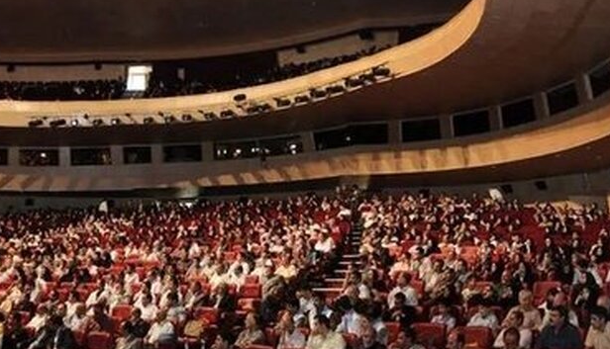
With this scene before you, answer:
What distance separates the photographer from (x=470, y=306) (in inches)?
423

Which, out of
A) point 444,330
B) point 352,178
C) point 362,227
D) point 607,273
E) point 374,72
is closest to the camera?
point 444,330

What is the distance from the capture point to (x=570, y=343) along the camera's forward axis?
8.41 meters

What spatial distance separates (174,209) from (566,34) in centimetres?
1392

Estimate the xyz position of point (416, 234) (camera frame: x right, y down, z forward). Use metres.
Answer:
(2.16, 1.17, 16.61)

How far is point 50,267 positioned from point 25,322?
4722 mm

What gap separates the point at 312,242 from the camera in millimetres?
16289

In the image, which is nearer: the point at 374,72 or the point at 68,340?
the point at 68,340

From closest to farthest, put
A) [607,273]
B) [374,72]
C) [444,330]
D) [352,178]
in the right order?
[444,330] → [607,273] → [374,72] → [352,178]

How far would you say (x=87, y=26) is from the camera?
1260 inches

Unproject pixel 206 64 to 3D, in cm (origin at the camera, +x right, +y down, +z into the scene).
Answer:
(-408, -454, 3454)

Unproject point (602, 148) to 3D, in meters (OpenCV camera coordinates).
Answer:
(6.98, -0.62, 20.20)

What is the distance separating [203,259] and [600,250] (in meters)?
7.17

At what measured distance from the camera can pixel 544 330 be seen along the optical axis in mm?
8672

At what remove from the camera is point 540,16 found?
16496 mm

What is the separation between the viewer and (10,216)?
2852cm

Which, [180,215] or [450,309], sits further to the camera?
[180,215]

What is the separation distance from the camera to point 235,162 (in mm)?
31537

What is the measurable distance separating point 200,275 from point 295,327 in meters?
5.27

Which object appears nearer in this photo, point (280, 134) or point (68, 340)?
point (68, 340)

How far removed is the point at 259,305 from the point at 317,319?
8.77 feet

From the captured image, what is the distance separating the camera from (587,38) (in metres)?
18.1

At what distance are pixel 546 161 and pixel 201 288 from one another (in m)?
12.7
